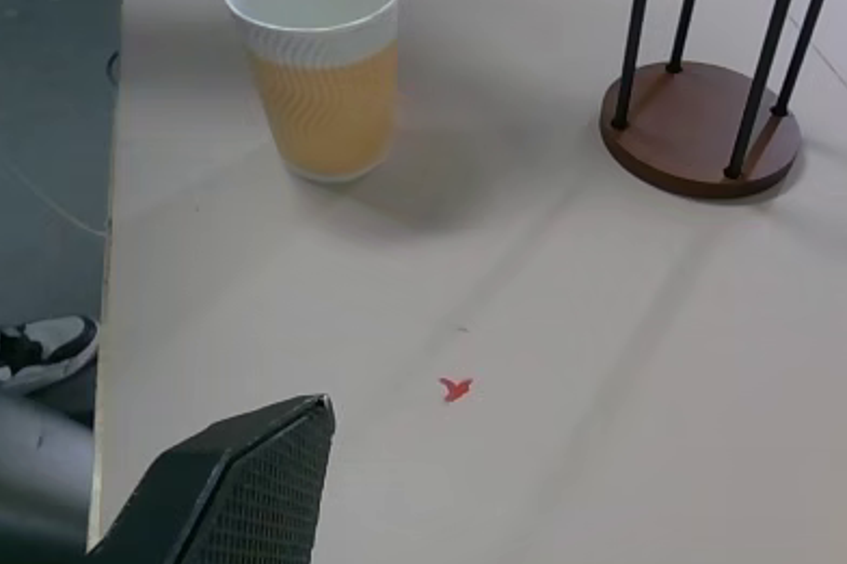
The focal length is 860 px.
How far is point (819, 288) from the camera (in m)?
0.386
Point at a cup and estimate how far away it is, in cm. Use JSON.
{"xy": [316, 7], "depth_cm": 38.2}
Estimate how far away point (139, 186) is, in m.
0.390
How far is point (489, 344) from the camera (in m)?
0.346
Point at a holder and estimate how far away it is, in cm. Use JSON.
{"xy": [670, 115], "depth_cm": 44.3}
